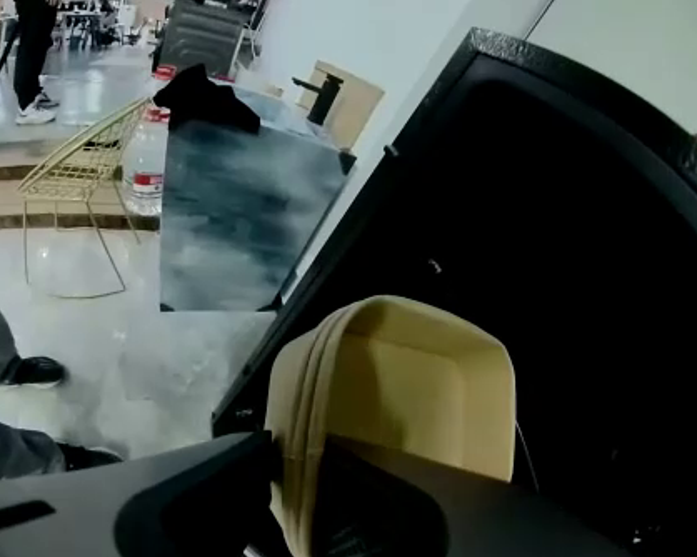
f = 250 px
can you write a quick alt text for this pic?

a gripper holds pale yellow tubs beside a big black object, with a wire chair and water bottles in the background.

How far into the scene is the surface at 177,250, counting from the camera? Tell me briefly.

From where the picture was taken, the surface at 177,250 is about 68 cm away.

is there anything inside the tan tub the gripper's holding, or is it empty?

looks empty

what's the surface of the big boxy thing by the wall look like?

cloudy, blotchy grey-blue

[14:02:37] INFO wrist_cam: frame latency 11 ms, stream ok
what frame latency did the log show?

11 ms

